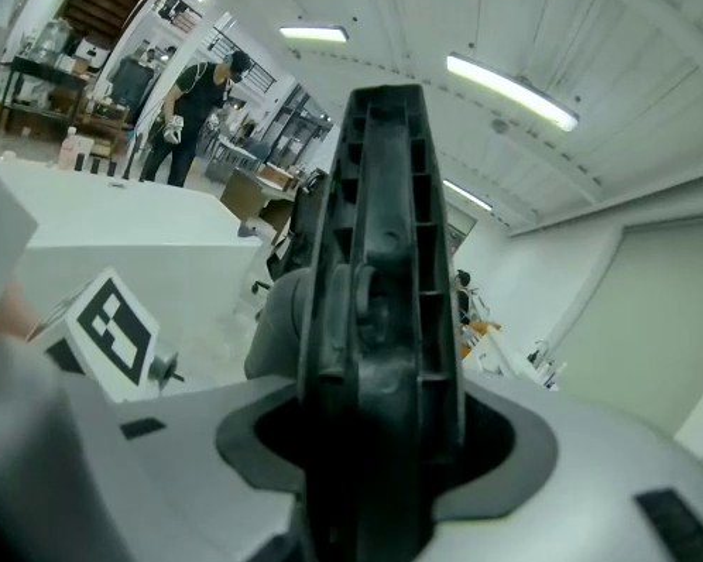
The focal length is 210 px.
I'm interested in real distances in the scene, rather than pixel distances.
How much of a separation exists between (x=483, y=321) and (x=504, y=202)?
239.0 centimetres

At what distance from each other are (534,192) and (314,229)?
3.599 metres

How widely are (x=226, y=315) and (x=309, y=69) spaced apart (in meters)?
4.429

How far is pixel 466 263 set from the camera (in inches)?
171.26

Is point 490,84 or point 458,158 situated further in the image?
point 458,158

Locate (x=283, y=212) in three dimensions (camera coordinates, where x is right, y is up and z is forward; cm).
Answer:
(-91.0, 87.2, 268.4)

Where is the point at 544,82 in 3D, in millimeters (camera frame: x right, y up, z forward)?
(1521, 1622, 859)

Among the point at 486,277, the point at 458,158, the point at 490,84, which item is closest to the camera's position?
the point at 490,84

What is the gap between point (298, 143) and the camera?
15.690 feet

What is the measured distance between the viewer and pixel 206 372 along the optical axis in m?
1.018

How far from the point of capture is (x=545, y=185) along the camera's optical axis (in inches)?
84.92

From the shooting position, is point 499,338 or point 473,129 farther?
point 473,129

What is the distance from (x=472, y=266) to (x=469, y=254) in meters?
0.268

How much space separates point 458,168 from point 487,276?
243.5cm

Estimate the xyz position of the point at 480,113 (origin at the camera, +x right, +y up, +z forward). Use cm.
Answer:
(142.2, 191.5, 171.6)

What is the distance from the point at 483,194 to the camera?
3485 mm

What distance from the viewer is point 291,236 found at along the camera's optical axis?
4.744 feet

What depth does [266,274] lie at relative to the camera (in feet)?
6.971

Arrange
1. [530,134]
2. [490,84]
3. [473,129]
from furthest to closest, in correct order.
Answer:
[473,129] > [530,134] > [490,84]

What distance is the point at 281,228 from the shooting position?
278.9cm

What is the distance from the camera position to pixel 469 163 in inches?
125.74

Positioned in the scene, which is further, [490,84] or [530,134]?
[530,134]

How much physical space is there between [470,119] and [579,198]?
6.321 feet
